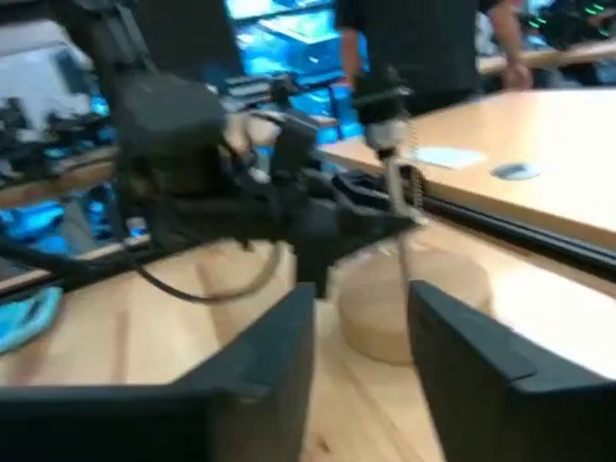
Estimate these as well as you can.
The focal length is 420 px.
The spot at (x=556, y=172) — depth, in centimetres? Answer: 57.0 cm from the camera.
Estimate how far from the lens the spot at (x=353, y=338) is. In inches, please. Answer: About 13.7 in from the camera.
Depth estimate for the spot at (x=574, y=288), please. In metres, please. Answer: It's about 0.352 m away.
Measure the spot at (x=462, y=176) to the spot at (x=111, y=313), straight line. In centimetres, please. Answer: It's about 53.9 cm.
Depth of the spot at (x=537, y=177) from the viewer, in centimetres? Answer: The camera is 56.7 cm from the spot at (x=537, y=177).
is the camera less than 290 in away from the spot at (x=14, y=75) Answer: yes
